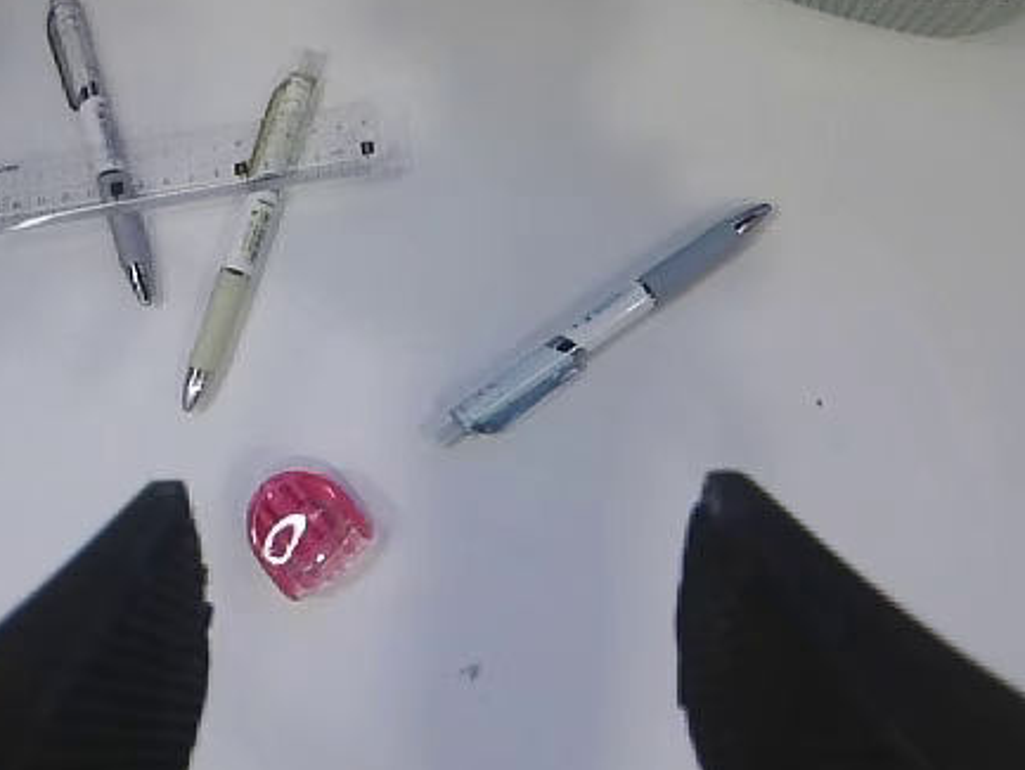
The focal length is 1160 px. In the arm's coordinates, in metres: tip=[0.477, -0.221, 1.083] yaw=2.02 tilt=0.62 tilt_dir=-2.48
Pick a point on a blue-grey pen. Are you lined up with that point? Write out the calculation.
Blue-grey pen: pixel (548, 368)
Spot straight below the gripper: (541, 482)
Offset right in the image ≈ 0.003 m
Offset up in the image ≈ 0.039 m
Image right, in the arm's axes = (cos(yaw), sin(yaw)) = (cos(2.02), sin(2.02)) = (-0.434, 0.901)
Image up, in the arm's axes = (-sin(yaw), cos(yaw)) = (-0.901, -0.434)
Move = offset right × image right + offset up × image up = 0.003 × (-0.434, 0.901) + 0.039 × (-0.901, -0.434) = (-0.036, -0.014) m
Goal = tip + move = (0.477, -0.221) + (-0.036, -0.014) = (0.441, -0.235) m
Distance to move = √((-0.036)² + (-0.014)²) = 0.039 m
Lined up (within 0.02 m)? 0.039 ≥ 0.02, so no
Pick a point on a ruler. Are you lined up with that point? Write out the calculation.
Ruler: pixel (185, 167)
Spot straight below the gripper: (541, 482)
Offset right in the image ≈ -0.137 m
Offset up in the image ≈ 0.123 m
Image right, in the arm's axes = (cos(yaw), sin(yaw)) = (cos(2.02), sin(2.02)) = (-0.434, 0.901)
Image up, in the arm's axes = (-sin(yaw), cos(yaw)) = (-0.901, -0.434)
Move = offset right × image right + offset up × image up = -0.137 × (-0.434, 0.901) + 0.123 × (-0.901, -0.434) = (-0.051, -0.177) m
Goal = tip + move = (0.477, -0.221) + (-0.051, -0.177) = (0.426, -0.398) m
Distance to move = √((-0.051)² + (-0.177)²) = 0.184 m
Lined up (within 0.02 m)? 0.184 ≥ 0.02, so no
